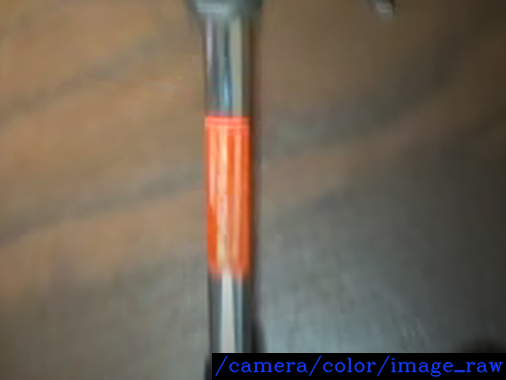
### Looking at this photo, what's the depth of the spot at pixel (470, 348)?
About 0.184 meters.

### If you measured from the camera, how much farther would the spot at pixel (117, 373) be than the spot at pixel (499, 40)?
About 0.035 meters.

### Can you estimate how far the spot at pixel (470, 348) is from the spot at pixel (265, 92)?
About 0.076 meters.

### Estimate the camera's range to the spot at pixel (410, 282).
About 0.183 meters.

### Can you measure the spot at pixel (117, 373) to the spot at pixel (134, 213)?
About 0.042 meters.

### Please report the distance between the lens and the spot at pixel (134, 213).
About 0.190 meters.

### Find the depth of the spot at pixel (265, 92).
About 0.178 meters.

